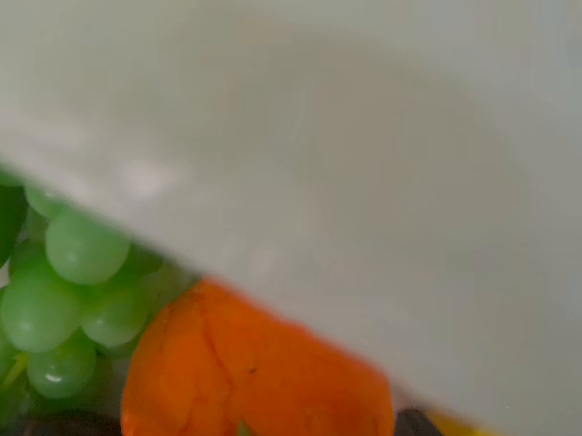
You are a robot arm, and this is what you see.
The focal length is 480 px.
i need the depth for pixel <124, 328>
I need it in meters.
0.119 m
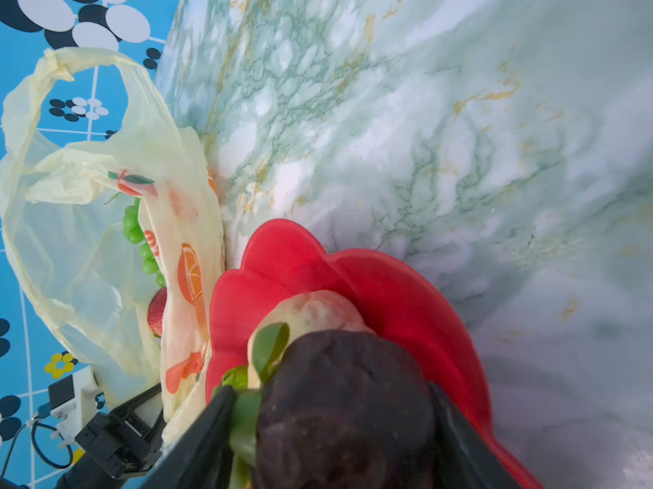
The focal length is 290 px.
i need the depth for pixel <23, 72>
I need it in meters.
0.436 m
